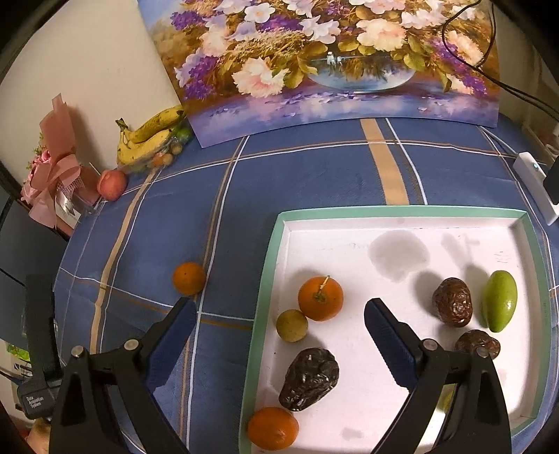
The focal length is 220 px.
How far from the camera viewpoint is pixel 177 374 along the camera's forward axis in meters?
0.18

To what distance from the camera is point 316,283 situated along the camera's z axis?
0.15 m

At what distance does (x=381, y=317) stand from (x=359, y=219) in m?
0.12

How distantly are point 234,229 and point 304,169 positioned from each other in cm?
11.3

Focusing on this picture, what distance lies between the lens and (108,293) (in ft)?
0.87

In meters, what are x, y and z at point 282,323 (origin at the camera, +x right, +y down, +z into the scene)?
(0.003, 0.064, 0.156)

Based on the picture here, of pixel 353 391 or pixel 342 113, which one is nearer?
pixel 353 391

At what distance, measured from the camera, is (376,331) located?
3.57 inches

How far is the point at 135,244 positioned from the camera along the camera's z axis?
0.29 meters

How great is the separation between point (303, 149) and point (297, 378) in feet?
0.88

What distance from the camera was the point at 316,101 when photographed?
0.28 meters

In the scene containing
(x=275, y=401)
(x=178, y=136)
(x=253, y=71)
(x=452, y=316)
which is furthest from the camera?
(x=178, y=136)

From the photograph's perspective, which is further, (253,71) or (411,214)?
(253,71)

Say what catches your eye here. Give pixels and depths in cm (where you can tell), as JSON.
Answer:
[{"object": "dark wrinkled fruit", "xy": [309, 379], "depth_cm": 12.1}, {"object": "small yellow-green round fruit", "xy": [292, 326], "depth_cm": 15.3}, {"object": "red apple", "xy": [112, 184], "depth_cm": 37.8}, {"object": "stemmed orange", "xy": [320, 299], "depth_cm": 14.8}, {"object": "flower painting", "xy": [325, 59], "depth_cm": 22.1}, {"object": "green oval fruit", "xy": [500, 301]}]

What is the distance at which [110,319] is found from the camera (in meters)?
0.24

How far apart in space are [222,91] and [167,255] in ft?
0.89

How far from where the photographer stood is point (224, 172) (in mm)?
300

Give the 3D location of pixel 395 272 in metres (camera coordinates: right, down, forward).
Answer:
(0.103, 0.029, 0.166)
